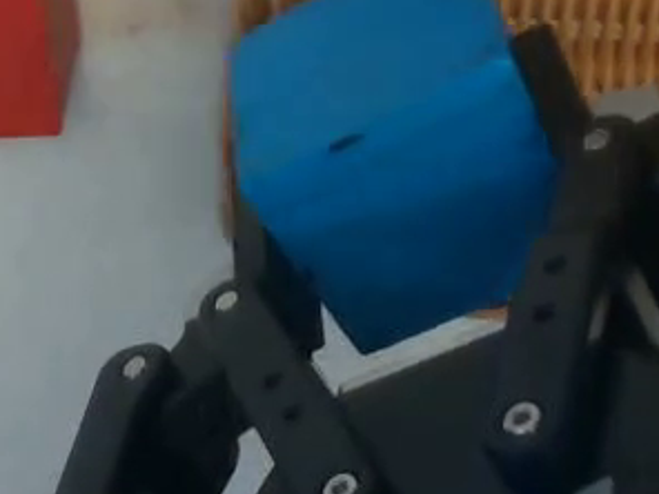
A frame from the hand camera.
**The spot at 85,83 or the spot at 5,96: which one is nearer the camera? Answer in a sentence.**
When the spot at 85,83 and the spot at 5,96 are compared by distance to the camera, the closer is the spot at 5,96.

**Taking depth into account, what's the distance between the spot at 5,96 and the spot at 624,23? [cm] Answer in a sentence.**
The Euclidean distance from the spot at 5,96 to the spot at 624,23 measures 15.9 cm.

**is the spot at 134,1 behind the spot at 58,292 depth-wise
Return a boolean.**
false

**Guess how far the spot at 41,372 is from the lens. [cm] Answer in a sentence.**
The picture puts the spot at 41,372 at a depth of 44.7 cm.

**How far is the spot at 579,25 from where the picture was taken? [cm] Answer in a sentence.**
Relative to the camera, the spot at 579,25 sits at a depth of 36.1 cm.

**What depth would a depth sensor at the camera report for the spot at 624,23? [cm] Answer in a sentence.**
In camera coordinates, the spot at 624,23 has a depth of 36.1 cm.

